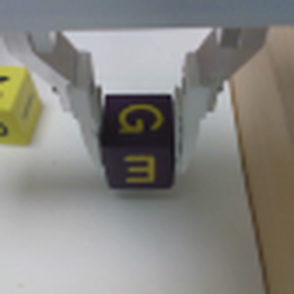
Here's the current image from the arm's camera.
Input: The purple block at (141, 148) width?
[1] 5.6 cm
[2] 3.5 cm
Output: 2
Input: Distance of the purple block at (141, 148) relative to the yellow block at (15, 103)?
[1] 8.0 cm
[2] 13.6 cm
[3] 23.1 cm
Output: 1
